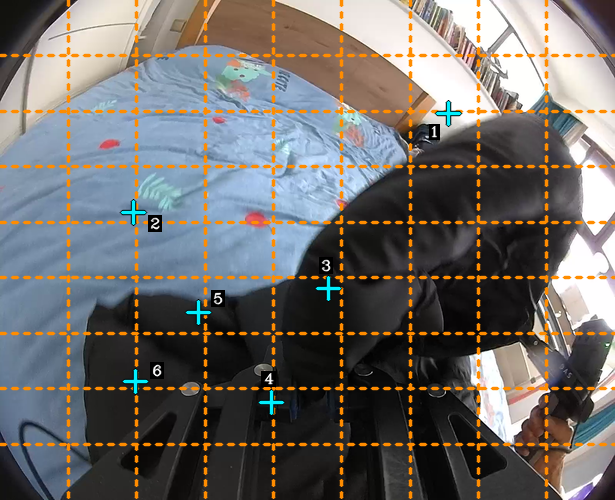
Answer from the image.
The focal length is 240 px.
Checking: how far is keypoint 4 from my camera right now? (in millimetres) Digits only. 64
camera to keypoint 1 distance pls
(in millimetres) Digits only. 1248
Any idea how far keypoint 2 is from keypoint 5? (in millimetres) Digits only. 215
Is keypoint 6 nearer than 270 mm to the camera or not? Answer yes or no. Yes
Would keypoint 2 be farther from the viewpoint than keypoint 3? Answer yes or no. Yes
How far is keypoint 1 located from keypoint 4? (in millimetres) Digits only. 1917
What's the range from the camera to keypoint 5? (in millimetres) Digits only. 176
